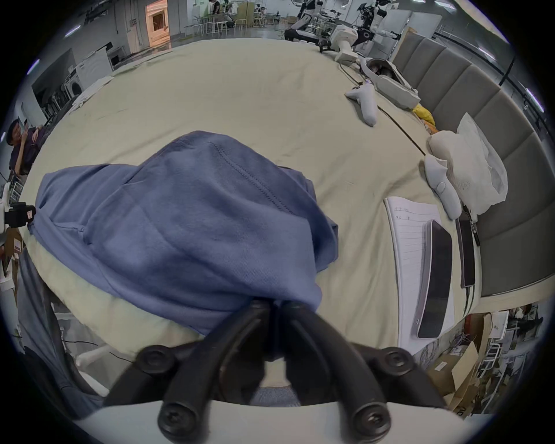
1. Let me know how far beyond pixel (333, 246) pixel (185, 94) sits along the viewing direction.
1. 6 inches 2. 10 inches 3. 3 inches 4. 2 inches
3.
2. camera to pixel (267, 148) distance pls
1. 7 inches 2. 4 inches
1.
3. Taking depth into account, what's the distance between pixel (333, 246) and pixel (177, 302)?
1. 5 inches 2. 3 inches
1.
4. Tell me if pixel (173, 101) is nearer to the camera than 5 inches.
1. Yes 2. No
2.
5. How far into the scene is pixel (329, 153), counting from the camera?
1. 7 inches 2. 3 inches 3. 5 inches
1.
